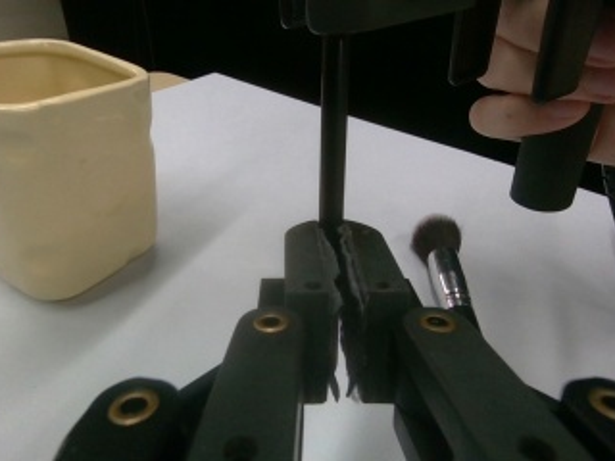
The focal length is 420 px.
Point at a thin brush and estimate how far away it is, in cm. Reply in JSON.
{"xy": [435, 237], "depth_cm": 28.6}
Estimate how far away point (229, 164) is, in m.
0.369
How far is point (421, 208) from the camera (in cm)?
35.5
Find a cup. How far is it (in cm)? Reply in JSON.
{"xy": [31, 108], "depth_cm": 15.7}
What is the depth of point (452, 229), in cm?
28.9
